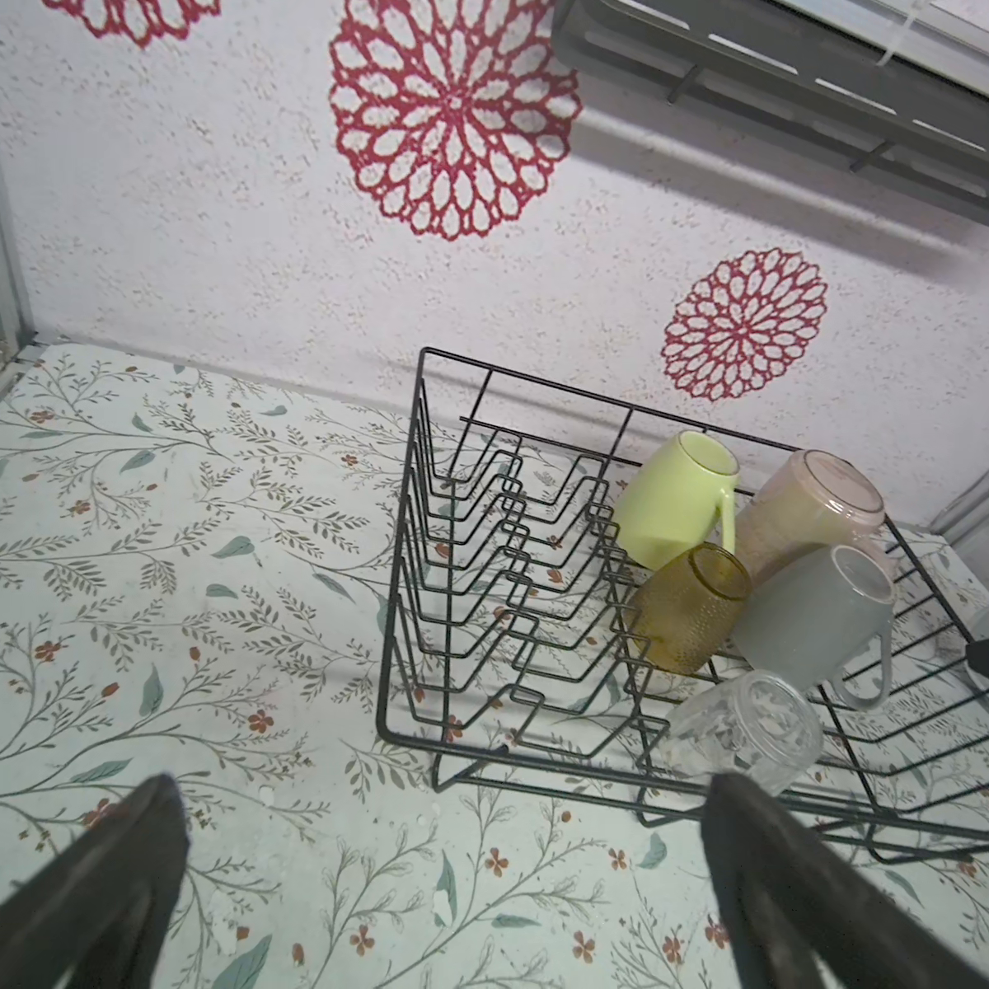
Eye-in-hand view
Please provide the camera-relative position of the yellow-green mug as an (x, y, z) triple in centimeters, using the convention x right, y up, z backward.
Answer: (18.9, -1.1, -47.5)
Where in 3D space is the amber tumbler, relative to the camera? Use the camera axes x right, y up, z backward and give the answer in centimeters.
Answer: (17.7, -7.9, -41.2)
